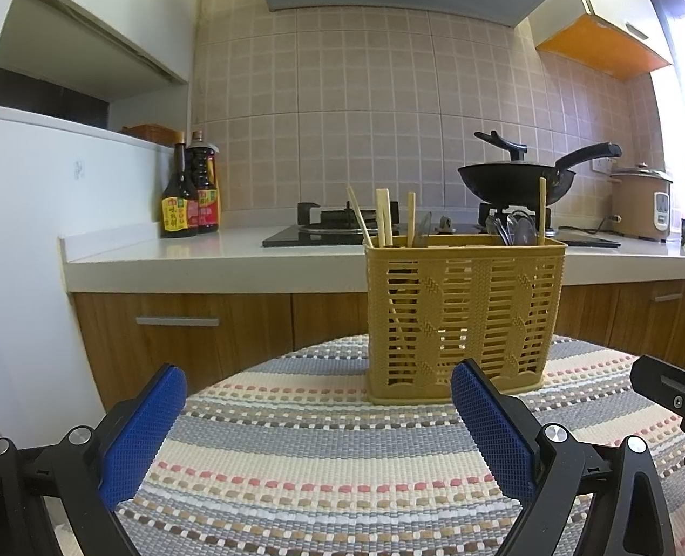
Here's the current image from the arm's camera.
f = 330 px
[INFO] distance the table at pixel (319, 498) to the tan slatted utensil basket at pixel (463, 318): 17.9 cm
[INFO] closest to lens, the tan slatted utensil basket at pixel (463, 318) or the table at pixel (319, 498): the table
[INFO] the spot at pixel (405, 385) camera range: 28.6 cm
